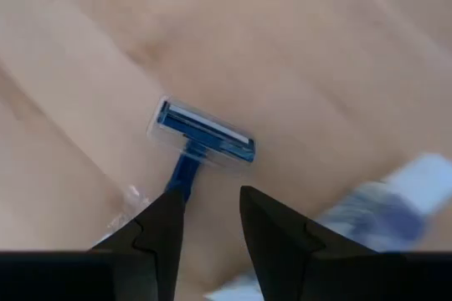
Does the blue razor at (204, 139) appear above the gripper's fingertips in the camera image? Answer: yes
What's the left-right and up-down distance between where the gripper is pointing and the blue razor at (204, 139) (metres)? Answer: left: 0.003 meters and up: 0.022 meters
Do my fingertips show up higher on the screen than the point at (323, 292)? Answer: yes
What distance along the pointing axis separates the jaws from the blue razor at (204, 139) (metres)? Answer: approx. 0.013 meters
